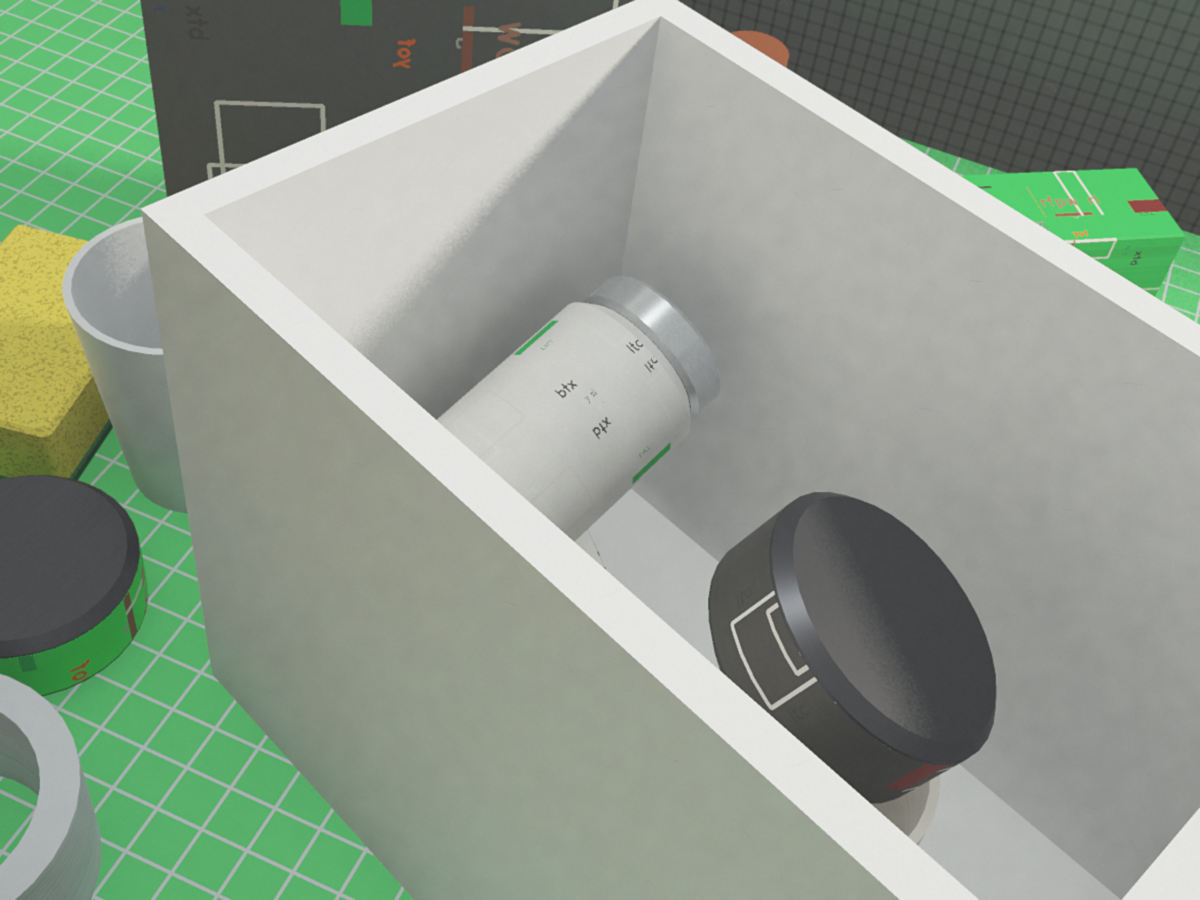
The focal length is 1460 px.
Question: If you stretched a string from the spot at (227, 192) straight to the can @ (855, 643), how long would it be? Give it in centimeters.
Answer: 20.8cm

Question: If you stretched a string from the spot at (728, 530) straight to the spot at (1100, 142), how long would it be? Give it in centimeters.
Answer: 45.1cm

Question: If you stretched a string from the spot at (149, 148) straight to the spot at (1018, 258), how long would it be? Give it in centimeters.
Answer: 50.0cm

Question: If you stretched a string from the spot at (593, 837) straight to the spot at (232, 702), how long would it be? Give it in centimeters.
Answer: 22.2cm

